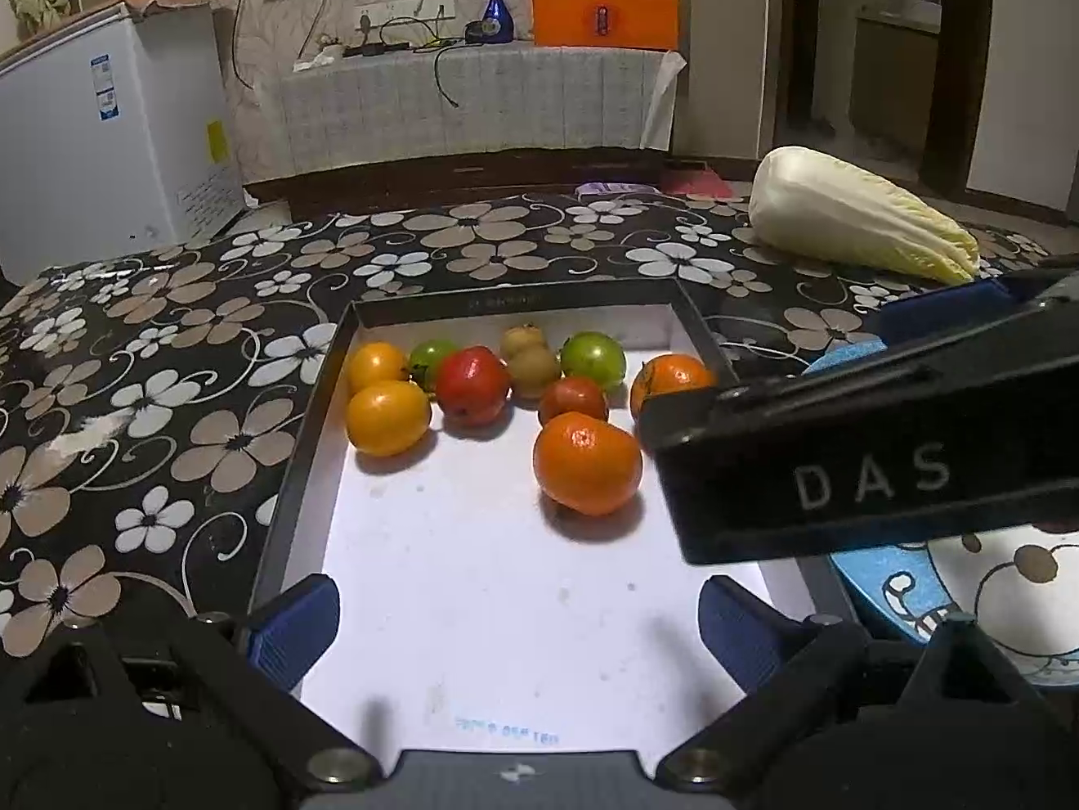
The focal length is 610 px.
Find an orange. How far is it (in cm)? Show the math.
Pixel: (587, 461)
Edge pixels: (536, 442), (637, 487)
Apparent span = sqrt((637 - 536)**2 + (487 - 442)**2) = 111 px
Real span ~ 4.1 cm
Depth = focal length * real span / apparent span = 610 * 4.1 / 111 = 22.5 cm
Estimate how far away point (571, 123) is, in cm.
158.6
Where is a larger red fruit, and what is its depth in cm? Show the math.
Pixel: (473, 383)
Edge pixels: (453, 354), (493, 420)
Apparent span = sqrt((493 - 453)**2 + (420 - 354)**2) = 77 px
Real span ~ 3.6 cm
Depth = focal length * real span / apparent span = 610 * 3.6 / 77 = 28.5 cm
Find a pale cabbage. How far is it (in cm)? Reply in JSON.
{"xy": [814, 205], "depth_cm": 38.8}
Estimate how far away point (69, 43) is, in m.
1.073
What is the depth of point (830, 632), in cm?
8.7
